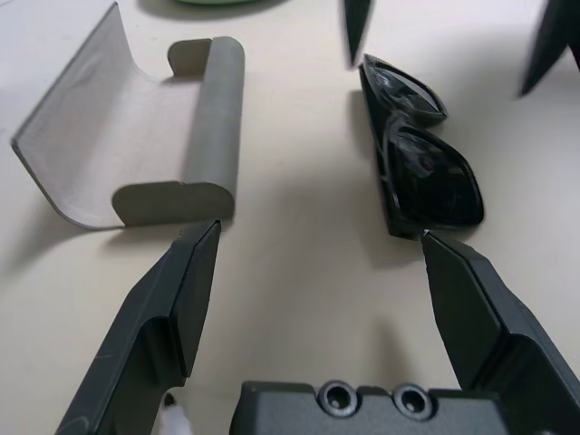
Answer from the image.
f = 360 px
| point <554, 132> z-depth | 21.5 cm |
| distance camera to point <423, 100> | 22.4 cm |
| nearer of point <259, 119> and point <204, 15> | point <259, 119> |
